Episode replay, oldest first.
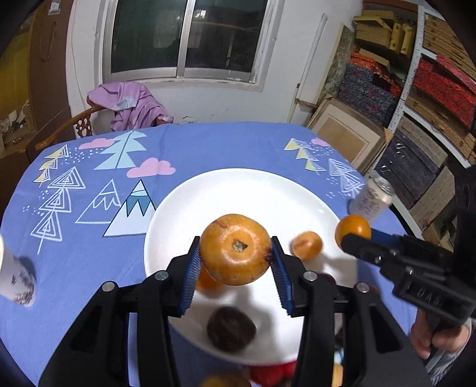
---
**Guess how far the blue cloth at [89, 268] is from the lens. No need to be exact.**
The distance between the lens and the blue cloth at [89, 268] is 15 centimeters.

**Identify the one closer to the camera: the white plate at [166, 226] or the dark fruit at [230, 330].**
Comparing the white plate at [166, 226] with the dark fruit at [230, 330], the nearer to the camera is the dark fruit.

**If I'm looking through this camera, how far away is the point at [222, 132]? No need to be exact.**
From the viewpoint of this photo, the point at [222, 132] is 41 centimeters away.

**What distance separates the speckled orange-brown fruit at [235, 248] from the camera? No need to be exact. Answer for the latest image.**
The speckled orange-brown fruit at [235, 248] is at a depth of 10 centimeters.

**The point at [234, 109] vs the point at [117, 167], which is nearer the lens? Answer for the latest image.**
Comparing the point at [234, 109] with the point at [117, 167], the nearer to the camera is the point at [117, 167].

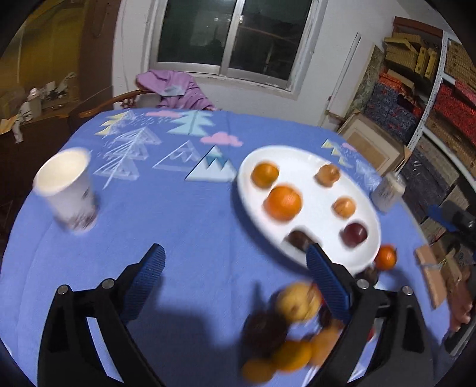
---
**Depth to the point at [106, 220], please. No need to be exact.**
The point at [106, 220] is at a depth of 19 centimeters.

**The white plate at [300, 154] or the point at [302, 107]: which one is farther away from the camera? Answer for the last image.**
Out of the white plate at [300, 154] and the point at [302, 107], the one further from the camera is the point at [302, 107].

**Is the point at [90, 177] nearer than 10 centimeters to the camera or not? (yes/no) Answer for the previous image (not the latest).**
No.

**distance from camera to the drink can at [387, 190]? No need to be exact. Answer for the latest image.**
The camera is separated from the drink can at [387, 190] by 30 centimeters.

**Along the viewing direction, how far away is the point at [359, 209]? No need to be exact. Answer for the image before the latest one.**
Along the camera's viewing axis, the point at [359, 209] is 28 centimeters out.

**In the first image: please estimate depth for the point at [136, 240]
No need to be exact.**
Along the camera's viewing axis, the point at [136, 240] is 20 centimeters out.

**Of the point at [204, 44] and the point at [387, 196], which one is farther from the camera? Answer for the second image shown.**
Checking the point at [387, 196] against the point at [204, 44], the farther from the camera turns out to be the point at [204, 44].

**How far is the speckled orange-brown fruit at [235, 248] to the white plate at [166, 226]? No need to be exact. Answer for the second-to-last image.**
The actual distance between the speckled orange-brown fruit at [235, 248] and the white plate at [166, 226] is close to 13 centimeters.

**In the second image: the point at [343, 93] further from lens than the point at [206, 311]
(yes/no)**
Yes.

